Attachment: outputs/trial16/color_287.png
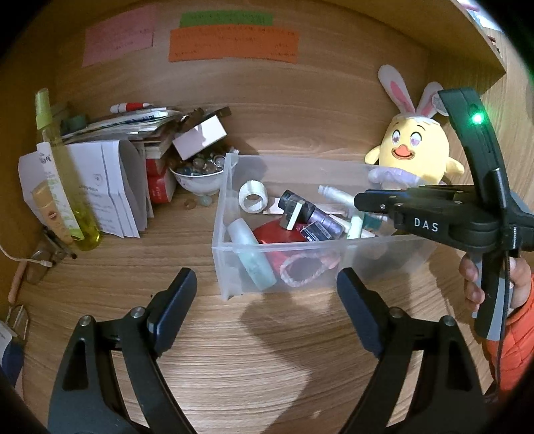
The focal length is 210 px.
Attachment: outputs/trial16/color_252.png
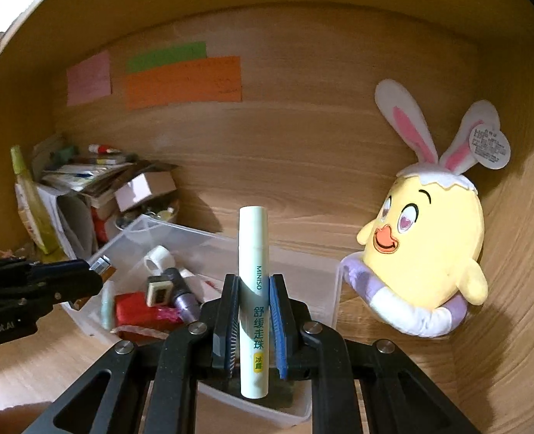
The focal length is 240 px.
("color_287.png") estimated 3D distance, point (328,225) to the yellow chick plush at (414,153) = 0.217 m
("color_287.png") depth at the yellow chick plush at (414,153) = 0.275 m
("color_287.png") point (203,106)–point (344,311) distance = 0.352 m
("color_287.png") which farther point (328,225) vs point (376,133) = point (376,133)
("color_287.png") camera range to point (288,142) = 0.364 m
